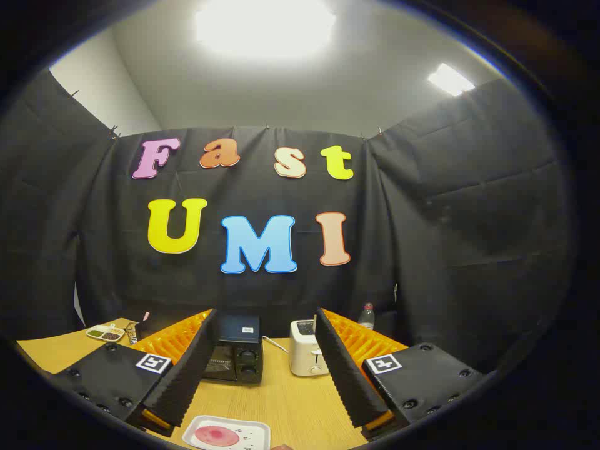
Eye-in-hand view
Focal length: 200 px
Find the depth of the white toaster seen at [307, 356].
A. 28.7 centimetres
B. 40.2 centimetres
B.
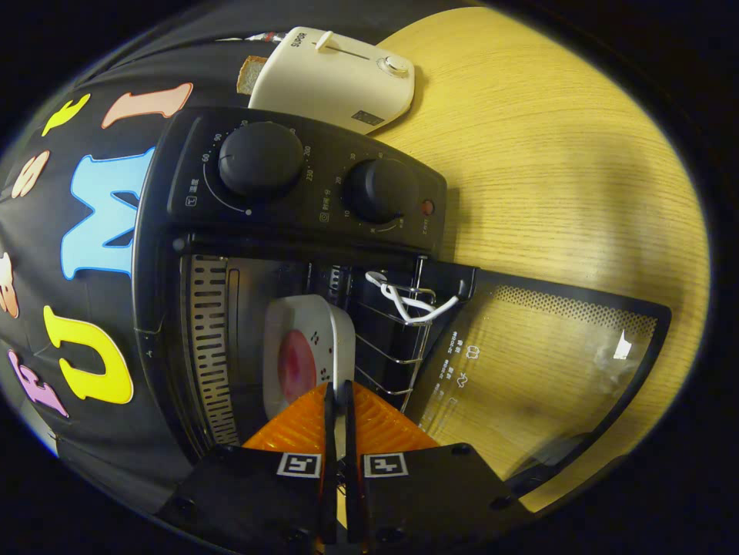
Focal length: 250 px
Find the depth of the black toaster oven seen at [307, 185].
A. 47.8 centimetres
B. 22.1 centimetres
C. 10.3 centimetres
C.
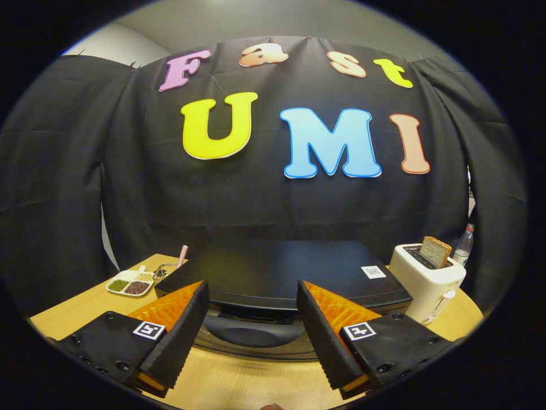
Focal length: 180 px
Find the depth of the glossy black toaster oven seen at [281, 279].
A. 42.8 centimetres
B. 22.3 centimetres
B.
